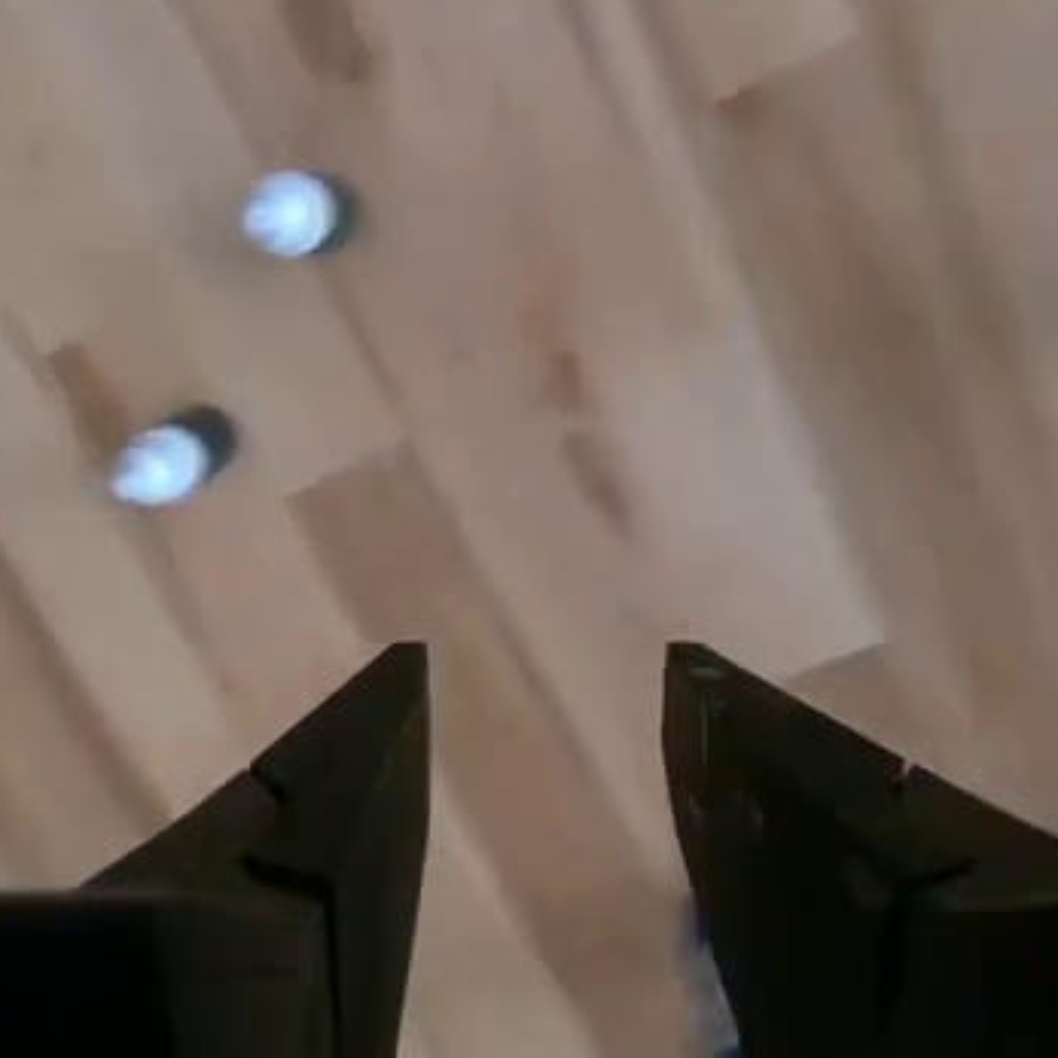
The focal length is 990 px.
Please work out how wide the white bottle cap @ 294,214 is. I need it in inches. Leave out the unit. 0.8
From where this photo was taken, how far away is the white bottle cap @ 294,214? I need it in inches. Leave out the unit. 8.4
